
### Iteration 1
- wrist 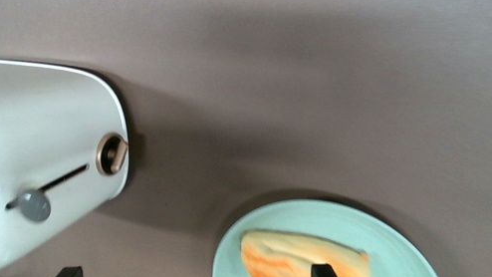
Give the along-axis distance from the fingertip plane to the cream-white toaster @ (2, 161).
Around 9.7 centimeters
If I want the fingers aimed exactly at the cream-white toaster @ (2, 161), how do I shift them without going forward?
13.7 centimeters left, 2.1 centimeters up

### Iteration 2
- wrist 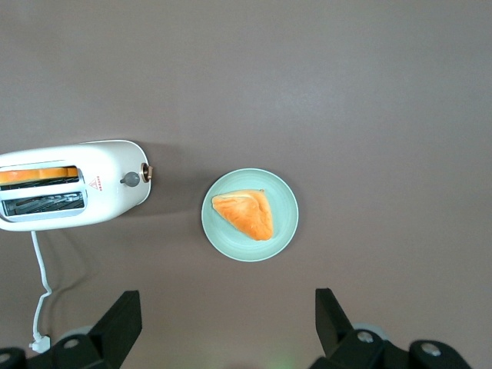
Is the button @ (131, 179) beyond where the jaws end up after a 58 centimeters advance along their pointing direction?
No

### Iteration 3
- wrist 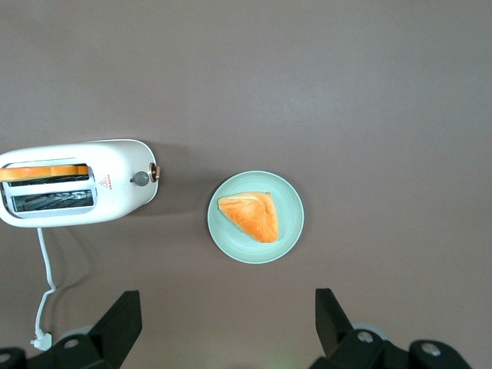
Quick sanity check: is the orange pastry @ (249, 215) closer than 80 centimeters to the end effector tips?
Yes
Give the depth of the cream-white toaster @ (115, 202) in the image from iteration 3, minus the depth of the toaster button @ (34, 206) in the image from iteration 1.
22.3 centimeters
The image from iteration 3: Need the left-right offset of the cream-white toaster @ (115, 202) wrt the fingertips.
20.3 centimeters left
